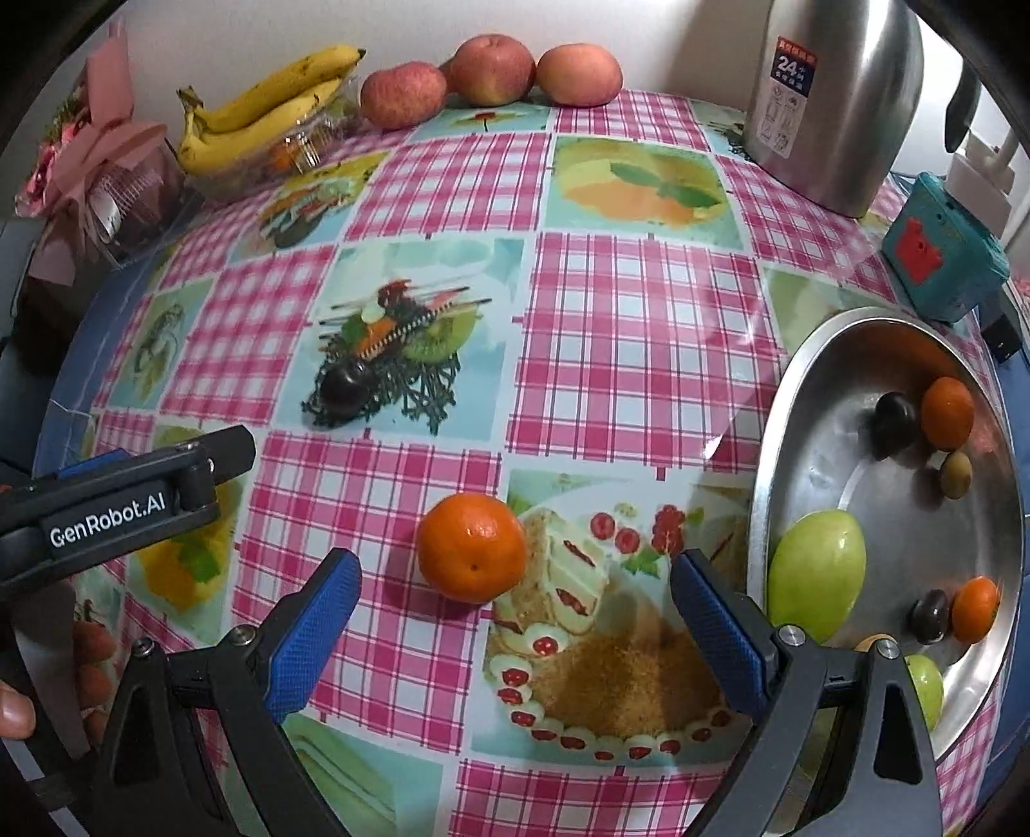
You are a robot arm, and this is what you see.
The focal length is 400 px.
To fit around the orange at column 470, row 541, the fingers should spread 4 cm.
